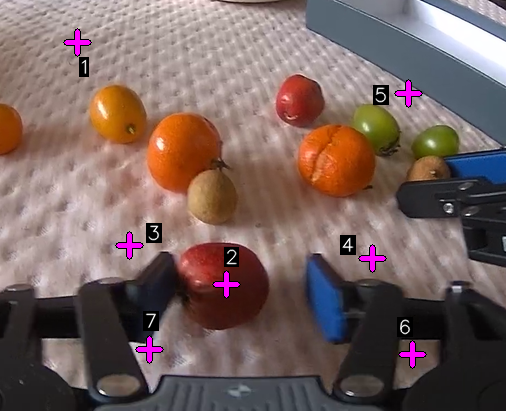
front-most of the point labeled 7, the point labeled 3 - the point labeled 7
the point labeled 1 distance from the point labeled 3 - 254 mm
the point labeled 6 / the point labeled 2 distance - 78 mm
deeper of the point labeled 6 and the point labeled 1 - the point labeled 1
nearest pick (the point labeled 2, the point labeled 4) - the point labeled 2
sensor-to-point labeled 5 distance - 305 mm
